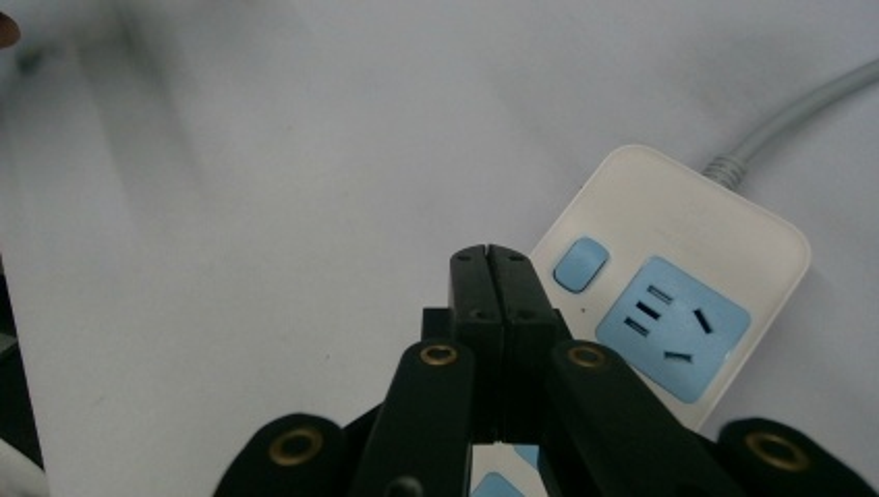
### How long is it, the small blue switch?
~1.9 cm.

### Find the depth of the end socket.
~13.6 cm.

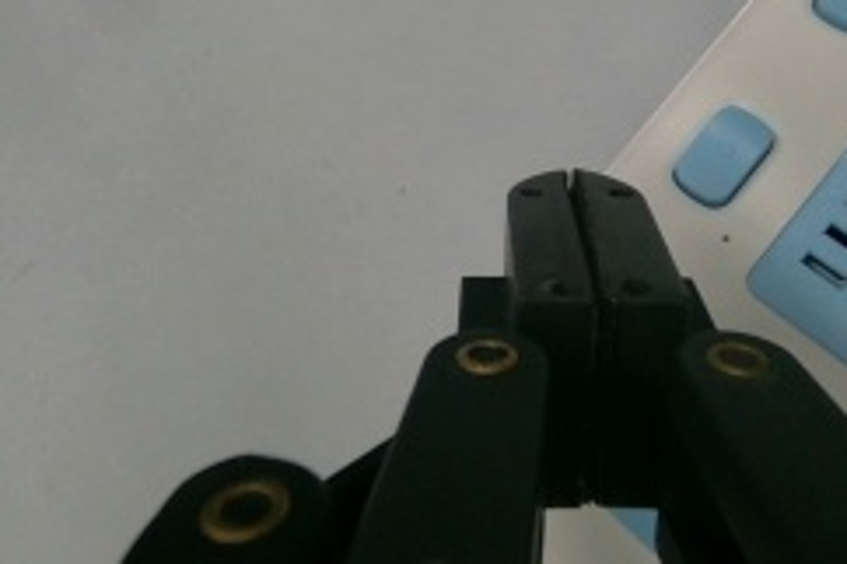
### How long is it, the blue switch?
~1.8 cm.

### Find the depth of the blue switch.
~13.5 cm.

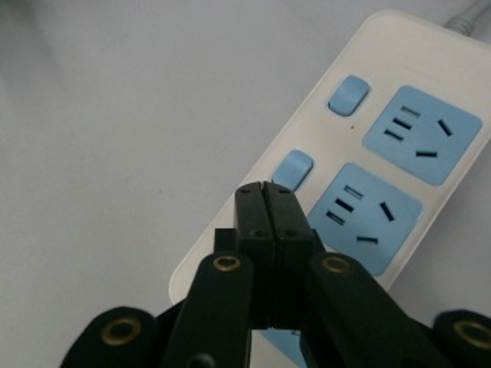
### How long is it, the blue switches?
~1.8 cm.

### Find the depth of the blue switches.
~14.3 cm.

